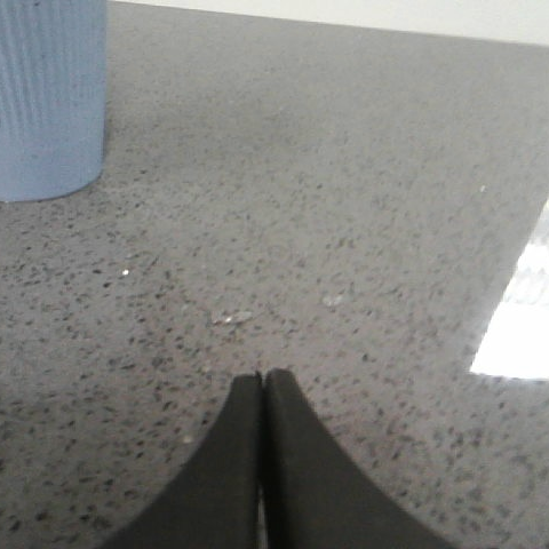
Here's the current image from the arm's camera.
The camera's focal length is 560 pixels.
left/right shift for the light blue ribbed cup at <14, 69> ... 3.4 in left.
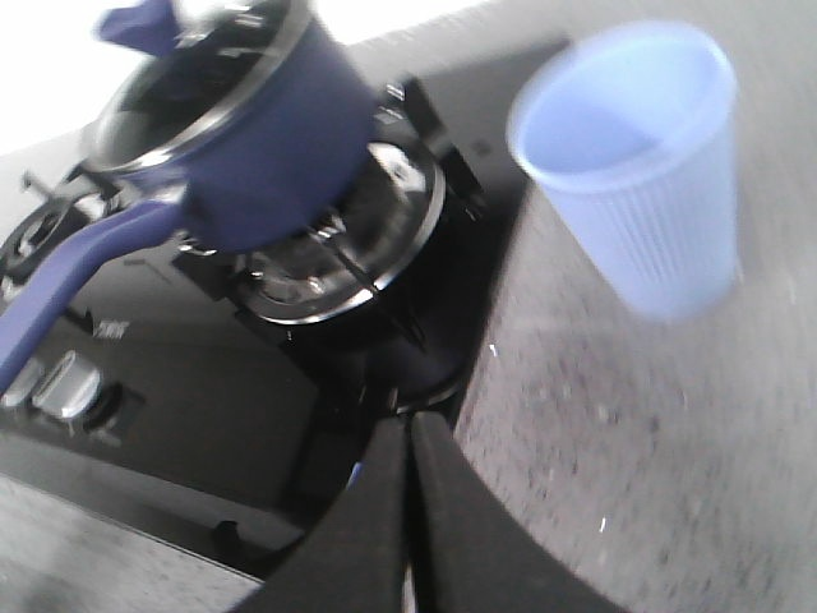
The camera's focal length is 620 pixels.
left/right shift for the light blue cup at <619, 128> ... 3.7 in right.
